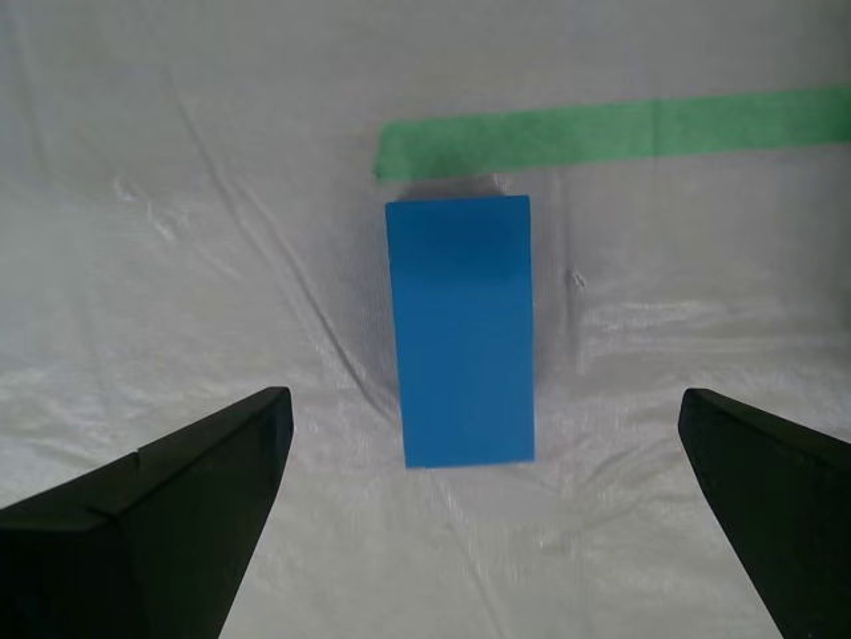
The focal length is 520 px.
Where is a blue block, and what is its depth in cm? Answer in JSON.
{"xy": [459, 252], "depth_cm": 14.5}
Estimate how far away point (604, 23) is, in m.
0.163
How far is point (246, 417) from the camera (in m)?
0.087
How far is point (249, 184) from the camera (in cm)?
17.1
